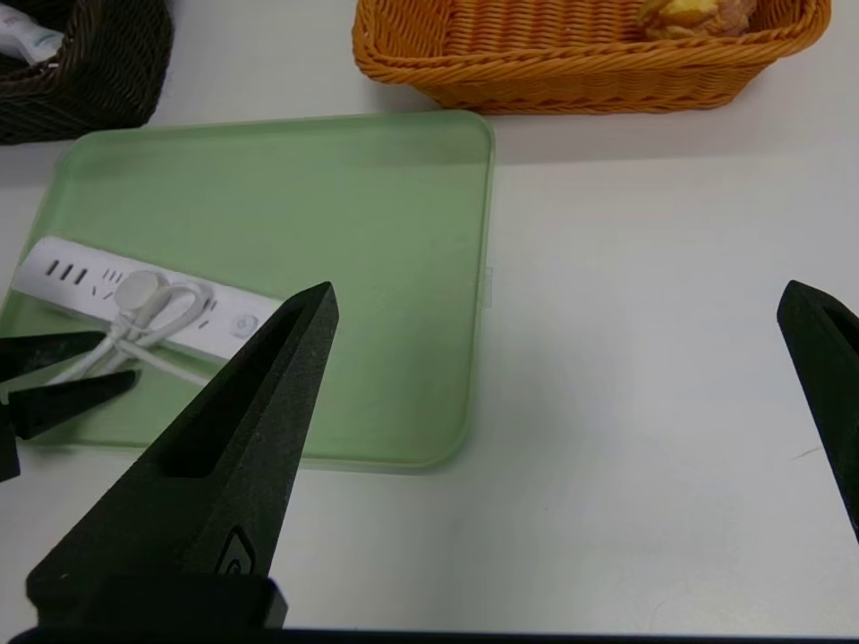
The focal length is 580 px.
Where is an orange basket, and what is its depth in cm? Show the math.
Location: (503, 56)
Opposite edges: (355, 56), (783, 56)
Apparent span = 783 - 355 = 428 px
Actual span: about 26.3 cm
Distance = focal length * actual span / apparent span = 580 * 26.3 / 428 = 35.6 cm
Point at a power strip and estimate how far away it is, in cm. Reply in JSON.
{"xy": [69, 274], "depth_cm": 42.1}
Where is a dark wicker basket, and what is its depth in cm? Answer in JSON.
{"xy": [2, 101], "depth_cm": 42.5}
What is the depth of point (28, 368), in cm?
38.4
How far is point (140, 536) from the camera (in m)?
0.063
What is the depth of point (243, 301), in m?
0.402
